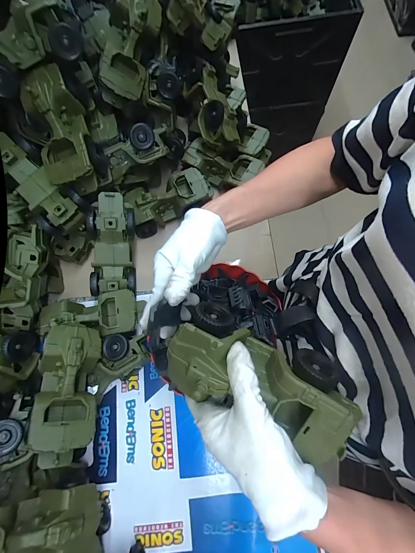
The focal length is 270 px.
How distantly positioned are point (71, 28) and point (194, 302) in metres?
0.424

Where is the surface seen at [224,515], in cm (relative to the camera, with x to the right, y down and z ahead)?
(2.8, 38.7, 43.9)

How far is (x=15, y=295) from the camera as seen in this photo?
461 millimetres

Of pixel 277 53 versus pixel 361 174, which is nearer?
pixel 361 174

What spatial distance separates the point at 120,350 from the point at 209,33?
68.4cm

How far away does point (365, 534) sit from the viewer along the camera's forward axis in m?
0.216

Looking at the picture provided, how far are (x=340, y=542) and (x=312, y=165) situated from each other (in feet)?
1.201

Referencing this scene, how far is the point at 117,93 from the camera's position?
502 mm

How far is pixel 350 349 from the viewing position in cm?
28.4

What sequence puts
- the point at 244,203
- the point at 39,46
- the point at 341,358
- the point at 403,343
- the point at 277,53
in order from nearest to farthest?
the point at 403,343 < the point at 341,358 < the point at 244,203 < the point at 39,46 < the point at 277,53

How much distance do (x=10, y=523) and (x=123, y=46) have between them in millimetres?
732

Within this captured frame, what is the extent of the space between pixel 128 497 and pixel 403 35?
2458 mm

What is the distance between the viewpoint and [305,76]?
100.6 centimetres

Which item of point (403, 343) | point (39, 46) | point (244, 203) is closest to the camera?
point (403, 343)

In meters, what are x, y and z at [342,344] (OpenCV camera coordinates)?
(0.145, 0.073, 0.292)

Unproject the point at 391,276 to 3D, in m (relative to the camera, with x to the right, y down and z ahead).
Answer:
(0.132, 0.000, 0.194)

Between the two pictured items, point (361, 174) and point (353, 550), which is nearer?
point (353, 550)

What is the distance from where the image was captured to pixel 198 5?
526 mm

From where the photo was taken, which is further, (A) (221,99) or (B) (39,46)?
(A) (221,99)

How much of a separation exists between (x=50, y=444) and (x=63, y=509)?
83 mm

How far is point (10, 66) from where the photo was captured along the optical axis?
1.286 ft

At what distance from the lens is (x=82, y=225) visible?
0.497 m

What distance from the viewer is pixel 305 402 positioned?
0.230 meters
